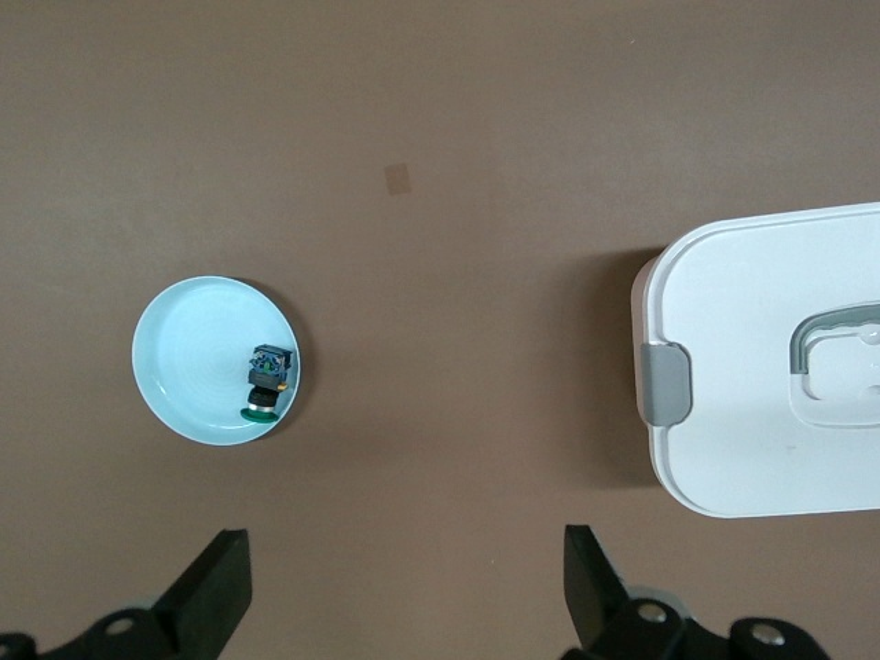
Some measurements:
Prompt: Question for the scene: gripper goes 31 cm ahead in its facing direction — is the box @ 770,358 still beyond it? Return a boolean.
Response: false

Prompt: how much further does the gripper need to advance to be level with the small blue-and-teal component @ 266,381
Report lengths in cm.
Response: 39.2 cm

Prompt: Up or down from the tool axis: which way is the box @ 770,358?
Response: up

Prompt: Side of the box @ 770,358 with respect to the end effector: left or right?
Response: right

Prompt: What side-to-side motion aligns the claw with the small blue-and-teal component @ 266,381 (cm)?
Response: left by 17.7 cm

